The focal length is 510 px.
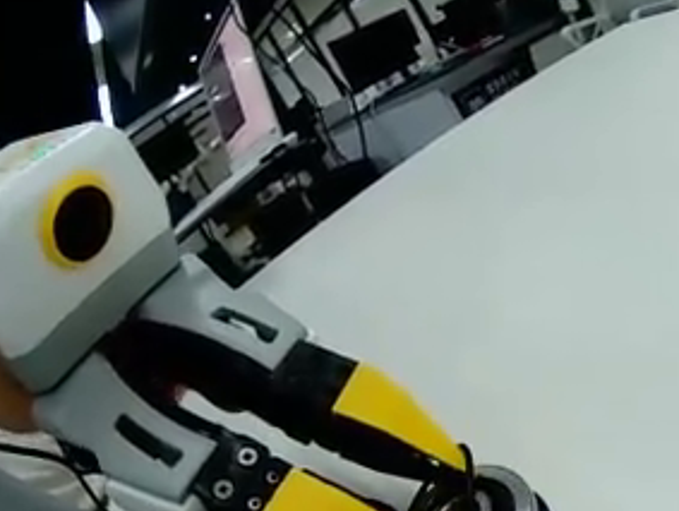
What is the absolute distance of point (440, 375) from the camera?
0.233 meters

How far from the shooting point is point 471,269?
1.016 feet

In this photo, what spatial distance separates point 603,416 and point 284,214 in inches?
135.52

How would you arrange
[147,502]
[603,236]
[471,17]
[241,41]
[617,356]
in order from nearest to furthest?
[147,502]
[617,356]
[603,236]
[241,41]
[471,17]

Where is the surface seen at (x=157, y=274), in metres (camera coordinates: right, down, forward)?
(-0.067, 0.006, 0.177)

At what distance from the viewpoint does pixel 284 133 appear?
2.506 feet

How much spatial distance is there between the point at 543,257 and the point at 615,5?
7.694ft

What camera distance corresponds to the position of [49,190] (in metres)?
0.128

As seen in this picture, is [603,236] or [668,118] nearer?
[603,236]

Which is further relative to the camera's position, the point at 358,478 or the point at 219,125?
the point at 219,125

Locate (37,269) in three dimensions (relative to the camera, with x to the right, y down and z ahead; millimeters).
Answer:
(-88, 3, 127)

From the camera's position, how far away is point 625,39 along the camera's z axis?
29.24 inches

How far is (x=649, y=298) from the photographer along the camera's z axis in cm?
18.4

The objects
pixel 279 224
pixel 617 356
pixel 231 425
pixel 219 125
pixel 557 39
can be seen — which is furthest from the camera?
pixel 279 224

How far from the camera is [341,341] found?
1.085 feet

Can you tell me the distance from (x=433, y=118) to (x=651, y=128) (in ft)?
6.147

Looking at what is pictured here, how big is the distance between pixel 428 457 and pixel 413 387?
0.331ft

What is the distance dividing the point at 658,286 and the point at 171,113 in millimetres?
5019

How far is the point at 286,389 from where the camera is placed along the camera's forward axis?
6.08 inches

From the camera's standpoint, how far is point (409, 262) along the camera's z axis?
385 mm

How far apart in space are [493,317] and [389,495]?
109 millimetres

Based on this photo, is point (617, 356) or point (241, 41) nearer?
point (617, 356)

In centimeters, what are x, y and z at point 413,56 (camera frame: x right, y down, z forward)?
(36.3, -107.8, 257.8)
